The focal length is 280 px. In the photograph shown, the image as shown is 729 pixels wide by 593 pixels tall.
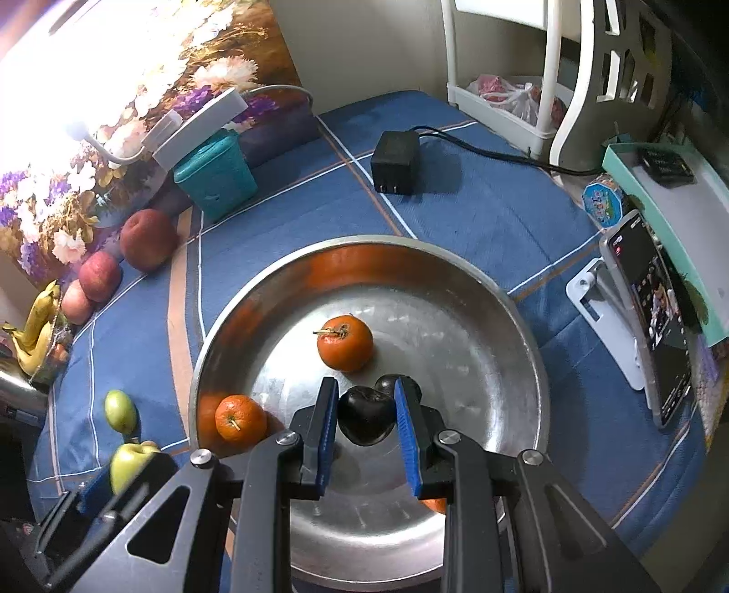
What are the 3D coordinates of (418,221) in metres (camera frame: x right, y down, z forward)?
(0.049, -0.081, 0.233)

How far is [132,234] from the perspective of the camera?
23.3 cm

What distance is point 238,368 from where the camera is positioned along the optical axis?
0.639ft

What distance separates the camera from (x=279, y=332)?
8.23 inches

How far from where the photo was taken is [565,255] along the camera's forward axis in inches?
7.69

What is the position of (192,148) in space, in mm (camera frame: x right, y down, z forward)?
(-183, -177, 219)

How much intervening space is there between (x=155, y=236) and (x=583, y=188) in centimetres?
50.4

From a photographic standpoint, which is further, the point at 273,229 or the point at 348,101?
the point at 348,101

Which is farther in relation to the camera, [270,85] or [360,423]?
[270,85]

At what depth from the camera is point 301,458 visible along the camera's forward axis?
0.075 m

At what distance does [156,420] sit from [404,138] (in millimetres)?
361

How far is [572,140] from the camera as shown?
7.64 inches

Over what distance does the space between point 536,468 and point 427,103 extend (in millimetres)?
463

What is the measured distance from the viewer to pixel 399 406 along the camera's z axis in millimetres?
107

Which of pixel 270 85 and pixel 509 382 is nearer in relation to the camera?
pixel 509 382

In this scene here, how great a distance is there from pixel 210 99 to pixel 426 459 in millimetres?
401

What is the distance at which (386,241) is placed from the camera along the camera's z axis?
7.47 inches
